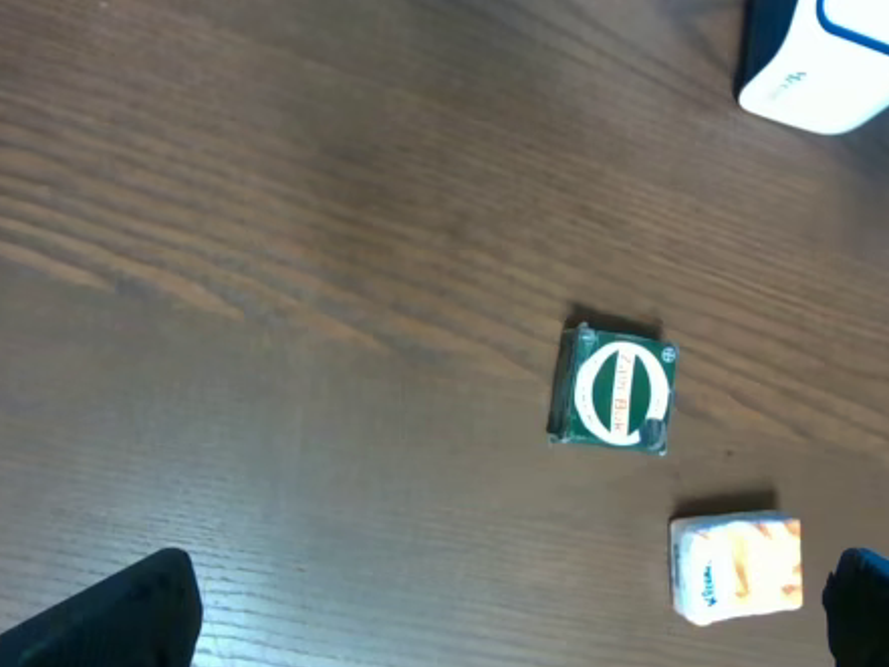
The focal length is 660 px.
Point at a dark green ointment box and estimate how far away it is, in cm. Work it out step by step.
Position in the image: (615, 367)
Endpoints: (556, 382), (672, 397)
Size in the image = sqrt((672 - 556)**2 + (397 - 382)**2) = 117 px
Actual size ~ 6.6 cm
Depth = focal length * actual size / size in the image = 660 * 6.6 / 117 = 37.2 cm
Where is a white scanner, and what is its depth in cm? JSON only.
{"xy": [831, 41], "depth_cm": 36.1}
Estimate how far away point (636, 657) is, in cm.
38.1
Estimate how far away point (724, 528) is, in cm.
37.1
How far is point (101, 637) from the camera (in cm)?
7.8
